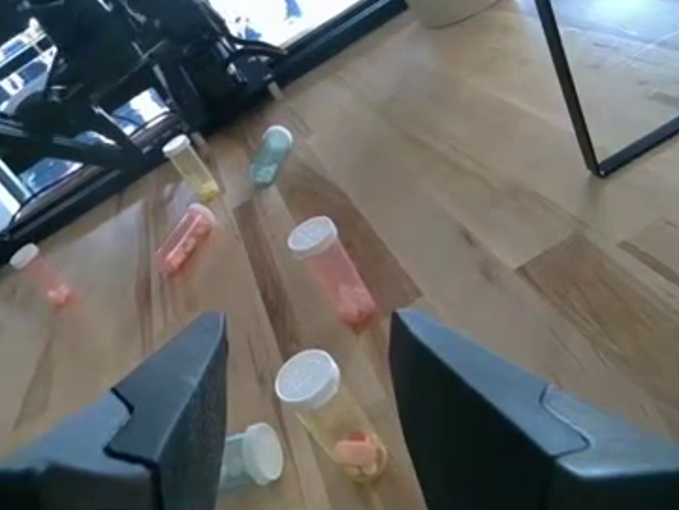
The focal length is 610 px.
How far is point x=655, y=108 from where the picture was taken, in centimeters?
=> 38.8 centimeters.
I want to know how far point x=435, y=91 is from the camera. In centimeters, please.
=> 54.0 centimeters.
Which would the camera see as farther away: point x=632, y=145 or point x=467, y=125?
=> Point x=467, y=125.
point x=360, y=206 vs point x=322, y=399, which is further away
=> Point x=360, y=206.
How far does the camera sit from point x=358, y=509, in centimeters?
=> 26.8 centimeters.
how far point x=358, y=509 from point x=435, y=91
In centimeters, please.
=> 37.8 centimeters.
